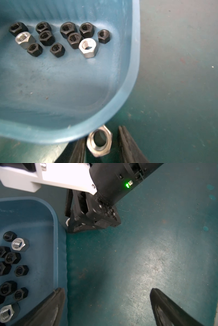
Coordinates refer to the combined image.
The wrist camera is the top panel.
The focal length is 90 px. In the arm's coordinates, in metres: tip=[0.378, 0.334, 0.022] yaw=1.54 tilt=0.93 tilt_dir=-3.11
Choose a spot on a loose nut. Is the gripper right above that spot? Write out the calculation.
Loose nut: pixel (99, 151)
Where the gripper would land: (99, 131)
Error right in the picture ≈ 0.000 m
Error up in the picture ≈ -0.015 m
Picture right, in the arm's axes = (cos(yaw), sin(yaw)) = (cos(1.54), sin(1.54)) = (0.031, 1.000)
Picture up, in the arm's axes = (-sin(yaw), cos(yaw)) = (-1.000, 0.031)
Move = error right × picture right + error up × picture up = 0.000 × (0.031, 1.000) + (-0.015) × (-1.000, 0.031) = (0.015, 0.000) m
Target = tip + move = (0.378, 0.334) + (0.015, 0.000) = (0.393, 0.334) m
Length of the move = √(0.015² + 0.000²) = 0.015 m
Lined up (within 0.02 m)? 0.015 < 0.02, so yes
